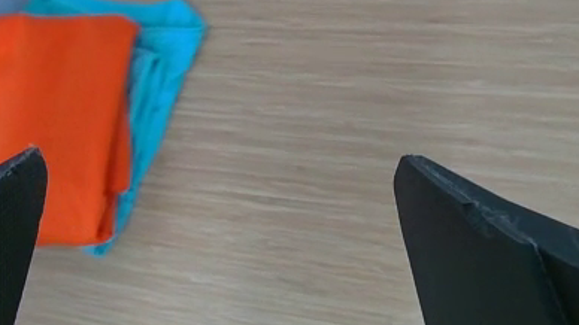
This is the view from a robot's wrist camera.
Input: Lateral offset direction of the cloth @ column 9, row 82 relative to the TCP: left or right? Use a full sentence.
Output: To center on the cloth @ column 9, row 82, the arm must translate left.
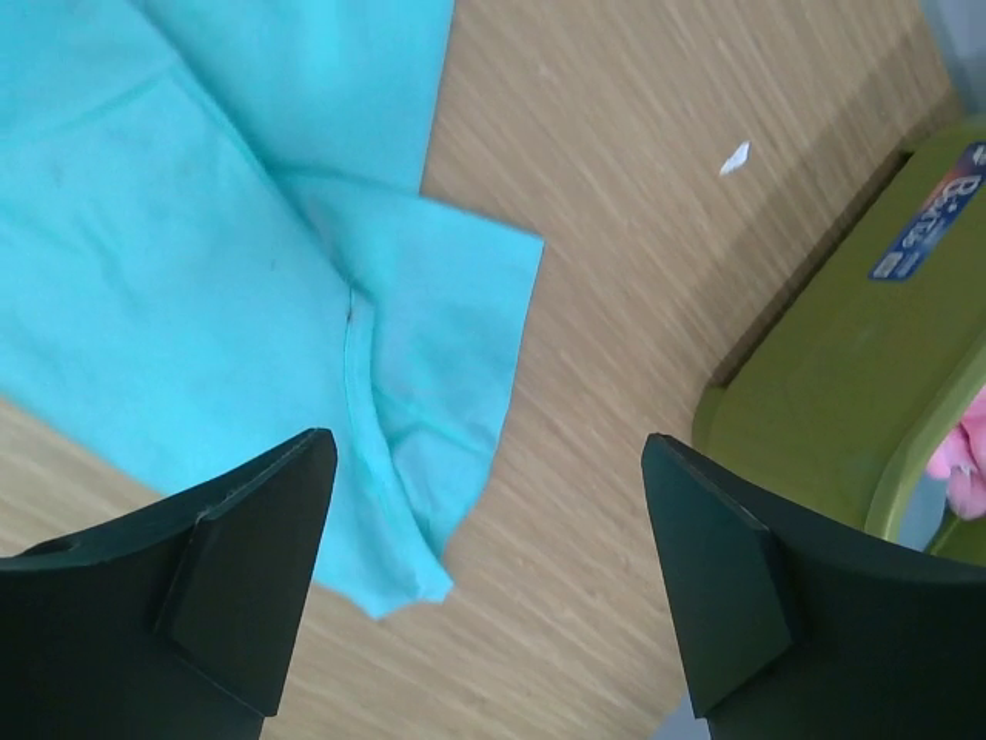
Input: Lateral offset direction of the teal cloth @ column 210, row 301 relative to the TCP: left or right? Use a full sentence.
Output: To center on the teal cloth @ column 210, row 301, the arm must translate left.
